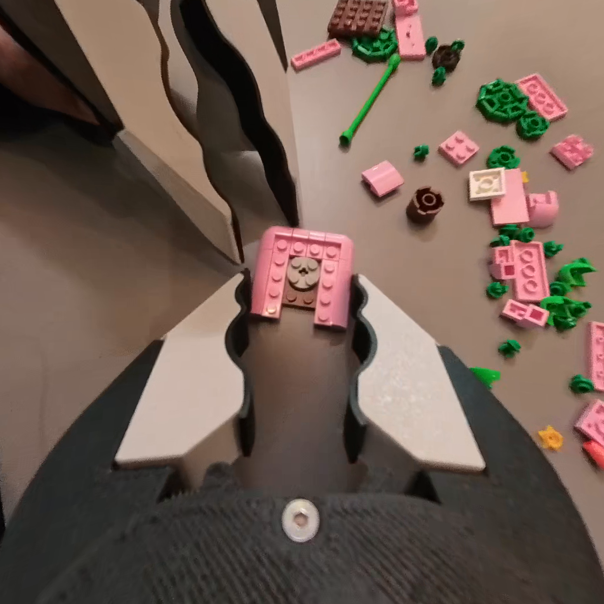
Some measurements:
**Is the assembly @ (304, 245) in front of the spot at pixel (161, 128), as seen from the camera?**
no

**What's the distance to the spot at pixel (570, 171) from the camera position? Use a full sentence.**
Measured from the camera, the spot at pixel (570, 171) is 17.5 centimetres away.

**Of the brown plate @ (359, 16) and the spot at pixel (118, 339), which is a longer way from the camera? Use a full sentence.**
Of the brown plate @ (359, 16) and the spot at pixel (118, 339), the one with the larger depth is the brown plate @ (359, 16).

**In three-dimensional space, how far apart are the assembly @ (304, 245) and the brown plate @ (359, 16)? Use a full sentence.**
The assembly @ (304, 245) and the brown plate @ (359, 16) are 15.7 centimetres apart.

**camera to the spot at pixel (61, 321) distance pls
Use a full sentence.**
Looking through the camera, the spot at pixel (61, 321) is about 14.9 centimetres away.

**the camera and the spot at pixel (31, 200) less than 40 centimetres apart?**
yes

